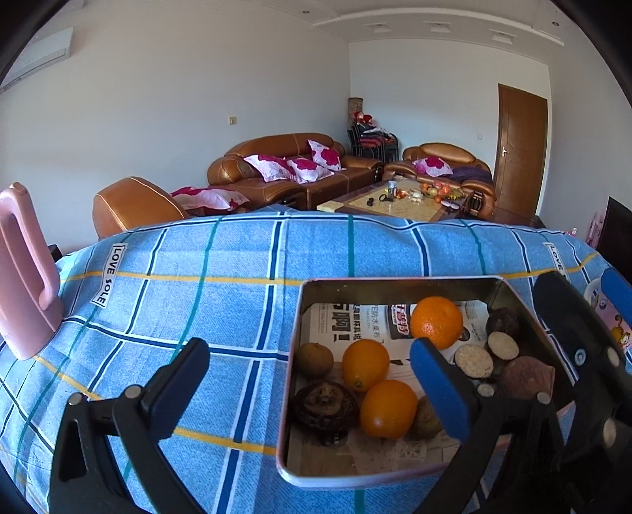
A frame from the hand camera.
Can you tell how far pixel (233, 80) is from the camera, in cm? roughly 193.4 centimetres
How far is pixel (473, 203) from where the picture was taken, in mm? roughly 2361 millimetres
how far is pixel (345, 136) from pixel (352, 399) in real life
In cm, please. roughly 436.4 centimetres
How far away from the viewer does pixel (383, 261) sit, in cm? roughly 23.6 centimetres
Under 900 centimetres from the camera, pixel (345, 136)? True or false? true
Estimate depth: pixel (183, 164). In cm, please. roughly 194.3 centimetres
